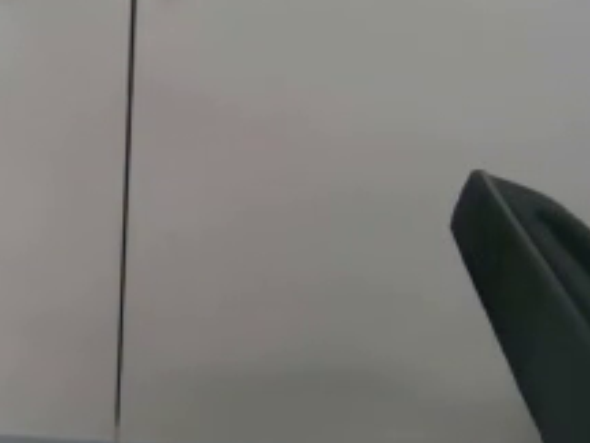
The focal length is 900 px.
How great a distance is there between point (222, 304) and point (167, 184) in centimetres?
10.5

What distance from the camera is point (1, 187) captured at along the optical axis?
1.603 feet

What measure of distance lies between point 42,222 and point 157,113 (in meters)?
0.101

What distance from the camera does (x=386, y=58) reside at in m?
0.464

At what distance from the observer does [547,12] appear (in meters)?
0.458

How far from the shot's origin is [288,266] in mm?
556

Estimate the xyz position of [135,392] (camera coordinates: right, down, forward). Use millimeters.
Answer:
(-111, 119, 625)

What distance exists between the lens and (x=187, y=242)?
533 mm

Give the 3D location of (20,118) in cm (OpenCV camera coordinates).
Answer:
(-14.3, -5.4, 46.0)

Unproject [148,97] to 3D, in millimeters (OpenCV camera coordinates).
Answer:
(-75, -64, 461)

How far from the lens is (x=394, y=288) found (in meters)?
0.578

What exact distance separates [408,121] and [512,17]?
69 mm

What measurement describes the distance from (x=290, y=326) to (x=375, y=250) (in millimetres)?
79

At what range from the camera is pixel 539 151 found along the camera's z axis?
516 millimetres

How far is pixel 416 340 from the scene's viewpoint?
61.3 cm

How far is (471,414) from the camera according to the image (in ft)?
2.203

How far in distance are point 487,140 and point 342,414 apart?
242mm

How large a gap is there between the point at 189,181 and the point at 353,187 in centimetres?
8.9
